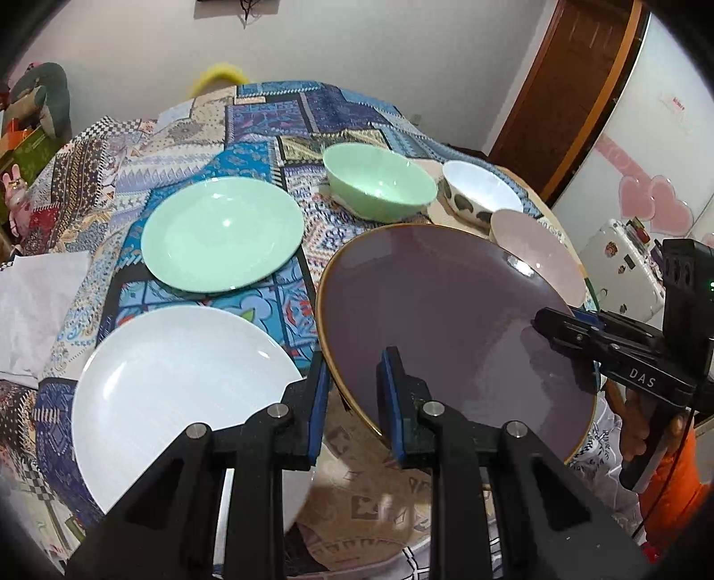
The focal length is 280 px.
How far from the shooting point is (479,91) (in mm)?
1547

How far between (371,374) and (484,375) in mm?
72

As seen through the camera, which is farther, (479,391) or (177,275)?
(177,275)

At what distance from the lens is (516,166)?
1805 millimetres

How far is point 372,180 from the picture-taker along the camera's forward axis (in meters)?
0.361

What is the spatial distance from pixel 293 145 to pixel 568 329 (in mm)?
465

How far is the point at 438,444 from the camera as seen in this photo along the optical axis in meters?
0.063

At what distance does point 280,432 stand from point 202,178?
37.0cm

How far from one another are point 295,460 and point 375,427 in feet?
0.134

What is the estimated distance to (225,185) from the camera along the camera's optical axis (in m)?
0.307

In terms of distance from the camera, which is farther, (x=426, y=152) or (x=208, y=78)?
(x=208, y=78)

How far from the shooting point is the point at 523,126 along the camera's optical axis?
5.291 ft

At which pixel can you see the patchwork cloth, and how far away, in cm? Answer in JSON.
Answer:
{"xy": [286, 116], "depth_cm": 55.1}

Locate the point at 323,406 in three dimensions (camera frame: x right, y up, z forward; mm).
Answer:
(-12, -40, 87)

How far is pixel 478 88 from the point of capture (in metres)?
1.521

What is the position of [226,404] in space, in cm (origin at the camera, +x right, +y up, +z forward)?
(-9.1, -8.1, 16.3)

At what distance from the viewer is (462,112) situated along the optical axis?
5.561ft

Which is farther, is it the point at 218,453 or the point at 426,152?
the point at 426,152

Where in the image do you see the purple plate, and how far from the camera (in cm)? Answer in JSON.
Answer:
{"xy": [451, 326], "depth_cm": 15.9}
